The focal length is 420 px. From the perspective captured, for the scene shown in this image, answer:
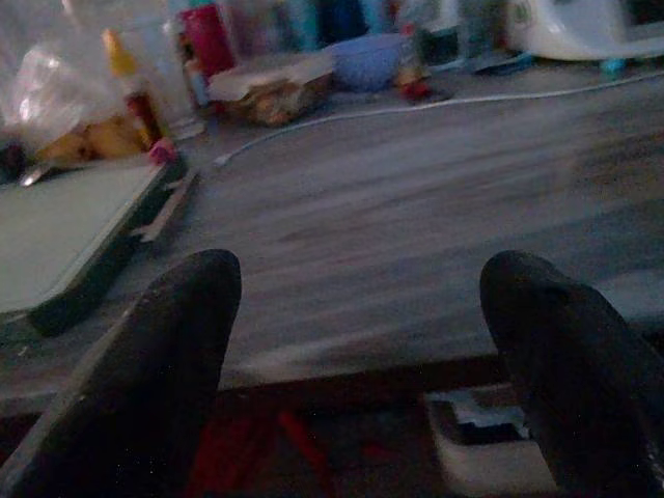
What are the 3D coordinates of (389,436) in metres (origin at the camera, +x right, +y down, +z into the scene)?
(0.116, 0.399, 0.889)

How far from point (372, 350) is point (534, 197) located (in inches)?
6.57

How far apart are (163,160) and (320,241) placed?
243 mm

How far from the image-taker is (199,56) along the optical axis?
2.018 feet

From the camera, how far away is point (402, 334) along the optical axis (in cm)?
20.4

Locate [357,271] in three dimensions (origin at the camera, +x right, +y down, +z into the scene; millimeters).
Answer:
(14, 14, 252)

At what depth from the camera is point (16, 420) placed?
218 mm

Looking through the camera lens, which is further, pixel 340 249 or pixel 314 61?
pixel 314 61

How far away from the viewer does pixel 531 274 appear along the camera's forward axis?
0.083 meters

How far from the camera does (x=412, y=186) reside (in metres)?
0.332

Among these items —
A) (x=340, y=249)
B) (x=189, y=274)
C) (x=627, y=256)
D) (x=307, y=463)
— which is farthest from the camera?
(x=307, y=463)

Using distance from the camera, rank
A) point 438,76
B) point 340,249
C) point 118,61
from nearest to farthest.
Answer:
point 340,249
point 118,61
point 438,76

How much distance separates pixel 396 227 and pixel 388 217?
16 millimetres

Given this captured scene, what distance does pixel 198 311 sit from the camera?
7.4 centimetres

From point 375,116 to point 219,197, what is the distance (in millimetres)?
220

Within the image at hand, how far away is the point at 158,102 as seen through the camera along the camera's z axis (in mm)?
577

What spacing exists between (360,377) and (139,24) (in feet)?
1.876

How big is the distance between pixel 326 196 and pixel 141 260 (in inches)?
5.90

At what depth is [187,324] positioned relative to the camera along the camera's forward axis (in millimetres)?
69

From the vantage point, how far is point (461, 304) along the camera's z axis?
213 millimetres

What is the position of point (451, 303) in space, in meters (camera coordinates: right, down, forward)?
(0.060, 0.028, 0.215)

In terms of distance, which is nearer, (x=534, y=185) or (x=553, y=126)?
(x=534, y=185)

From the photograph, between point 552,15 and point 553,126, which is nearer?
point 553,126
